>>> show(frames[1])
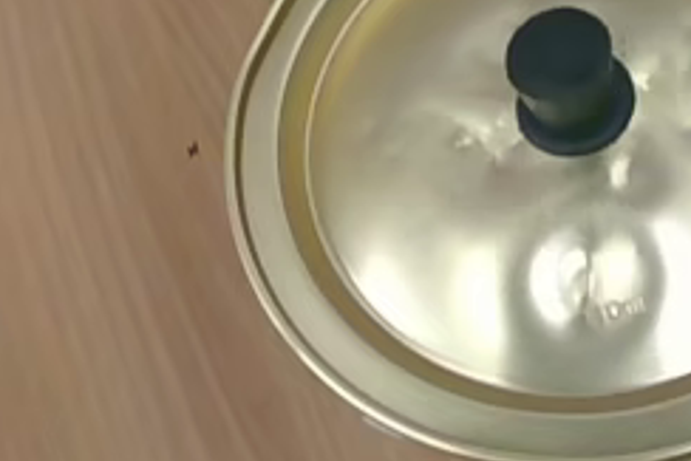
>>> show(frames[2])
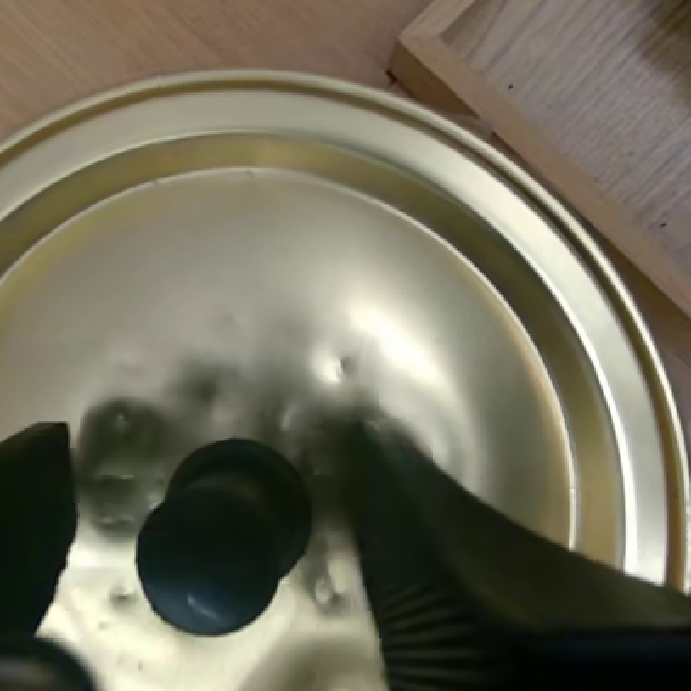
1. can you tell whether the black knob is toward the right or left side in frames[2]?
left
